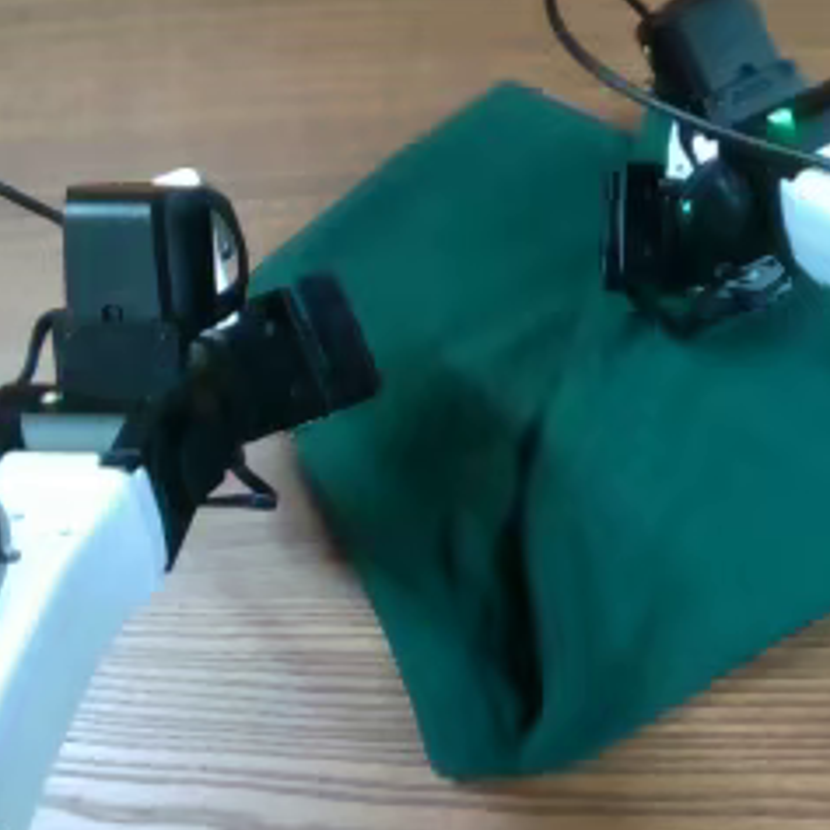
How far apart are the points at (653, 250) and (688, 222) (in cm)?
3.8
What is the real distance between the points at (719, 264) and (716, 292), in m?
0.04
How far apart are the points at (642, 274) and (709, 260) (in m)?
0.04
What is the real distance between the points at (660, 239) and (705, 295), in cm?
4.3
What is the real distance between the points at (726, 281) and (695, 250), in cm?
4.1
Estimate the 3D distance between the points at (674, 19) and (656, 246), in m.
0.14
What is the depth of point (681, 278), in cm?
86.5
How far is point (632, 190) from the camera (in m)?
0.86
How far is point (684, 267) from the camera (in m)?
0.86
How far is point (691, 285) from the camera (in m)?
0.87
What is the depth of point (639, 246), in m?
0.86
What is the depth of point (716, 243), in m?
0.82
